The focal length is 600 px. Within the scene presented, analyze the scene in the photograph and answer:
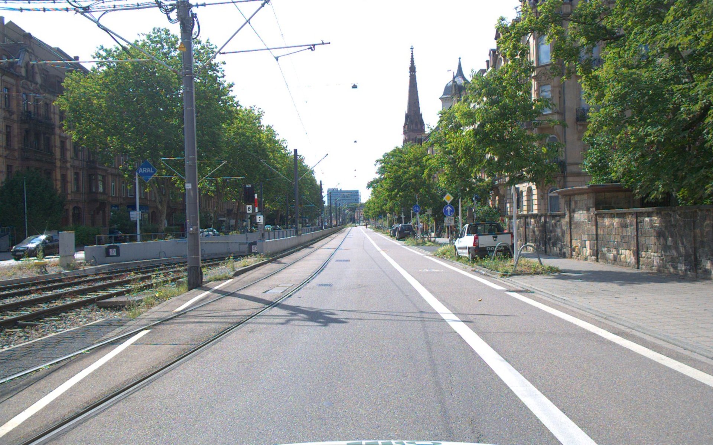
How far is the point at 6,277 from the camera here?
816 inches

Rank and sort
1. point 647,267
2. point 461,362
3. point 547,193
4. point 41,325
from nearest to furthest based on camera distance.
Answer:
1. point 461,362
2. point 41,325
3. point 647,267
4. point 547,193

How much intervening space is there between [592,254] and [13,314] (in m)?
18.0

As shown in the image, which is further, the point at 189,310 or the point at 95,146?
the point at 95,146

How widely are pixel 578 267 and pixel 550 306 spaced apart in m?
7.82

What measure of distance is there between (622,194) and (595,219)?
123 centimetres

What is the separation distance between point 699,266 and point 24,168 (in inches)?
2345

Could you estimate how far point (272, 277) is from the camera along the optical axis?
695 inches

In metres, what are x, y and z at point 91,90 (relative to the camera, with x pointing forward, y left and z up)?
(58.36, 26.37, 11.92)

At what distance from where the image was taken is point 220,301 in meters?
12.4

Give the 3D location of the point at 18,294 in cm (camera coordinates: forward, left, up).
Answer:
(1637, 939, -199)

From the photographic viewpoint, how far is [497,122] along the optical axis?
1923cm

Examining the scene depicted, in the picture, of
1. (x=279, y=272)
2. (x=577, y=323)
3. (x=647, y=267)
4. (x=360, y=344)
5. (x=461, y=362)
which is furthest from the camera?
(x=279, y=272)

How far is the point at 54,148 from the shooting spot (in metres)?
64.4

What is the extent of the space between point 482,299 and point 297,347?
5.90 meters

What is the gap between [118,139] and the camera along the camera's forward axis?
64.1 metres

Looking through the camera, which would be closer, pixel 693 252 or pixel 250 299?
pixel 250 299

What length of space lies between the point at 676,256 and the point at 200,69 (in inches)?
529

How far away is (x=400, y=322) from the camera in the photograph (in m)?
9.40

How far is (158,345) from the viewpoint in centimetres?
768

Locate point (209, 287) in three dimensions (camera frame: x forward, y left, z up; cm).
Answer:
(1551, 395, -170)

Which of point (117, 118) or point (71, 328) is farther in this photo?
point (117, 118)

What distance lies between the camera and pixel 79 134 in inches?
2223
